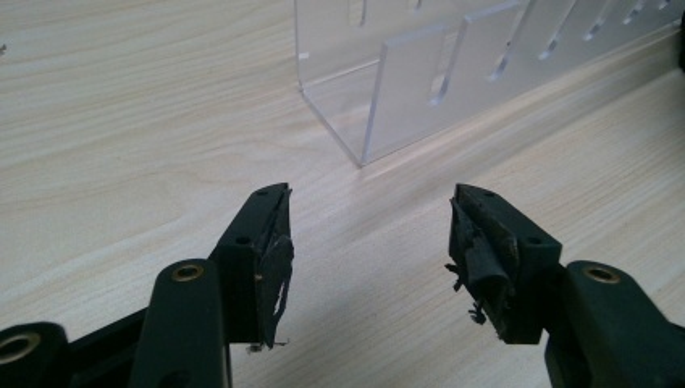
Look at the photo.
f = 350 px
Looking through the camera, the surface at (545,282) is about 2.8 inches away.
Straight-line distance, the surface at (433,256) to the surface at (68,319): 5.6 inches.
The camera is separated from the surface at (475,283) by 3.2 inches.
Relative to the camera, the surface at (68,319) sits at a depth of 5.0 inches.
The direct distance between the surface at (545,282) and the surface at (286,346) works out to 3.6 inches.
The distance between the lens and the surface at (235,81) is 8.0 inches.
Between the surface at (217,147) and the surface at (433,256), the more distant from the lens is the surface at (217,147).
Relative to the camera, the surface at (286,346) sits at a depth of 5.0 inches.
